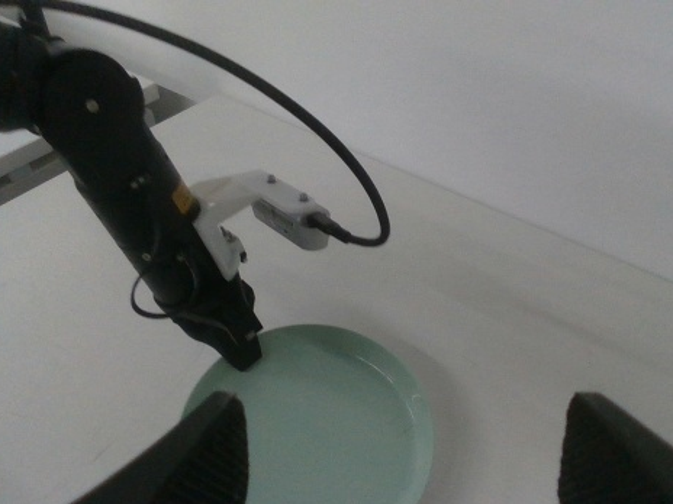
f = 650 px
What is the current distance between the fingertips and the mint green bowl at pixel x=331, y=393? ~43.7 cm.
